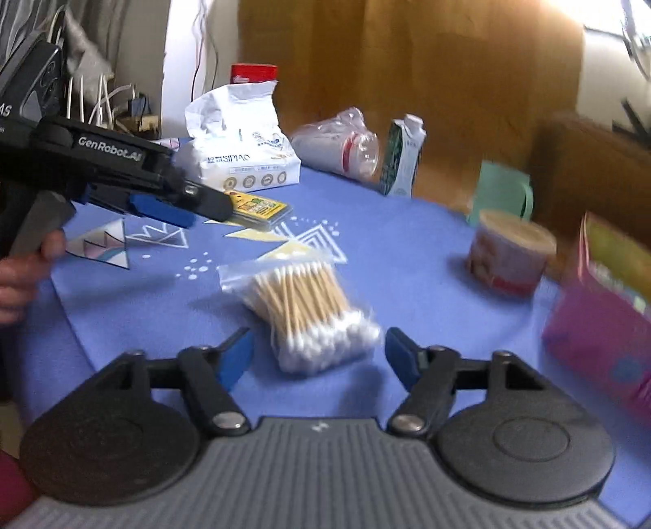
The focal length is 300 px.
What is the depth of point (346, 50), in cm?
48.7
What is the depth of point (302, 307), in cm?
13.8
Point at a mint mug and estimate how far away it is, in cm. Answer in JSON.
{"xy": [502, 195], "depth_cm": 35.1}
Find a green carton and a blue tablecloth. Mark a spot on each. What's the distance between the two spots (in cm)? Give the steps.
Green carton: at (400, 157), depth ≈ 41.6 cm
Blue tablecloth: at (407, 265), depth ≈ 25.4 cm
Offset across the image ≈ 16.2 cm
Depth offset = 41.6 − 25.4 = 16.2 cm
Straight-line distance = √(offset across the image² + depth offset²) = √(16.2² + 16.2²) = 22.9 cm
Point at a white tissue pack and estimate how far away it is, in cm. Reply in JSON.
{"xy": [240, 150], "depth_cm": 33.3}
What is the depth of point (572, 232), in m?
0.350
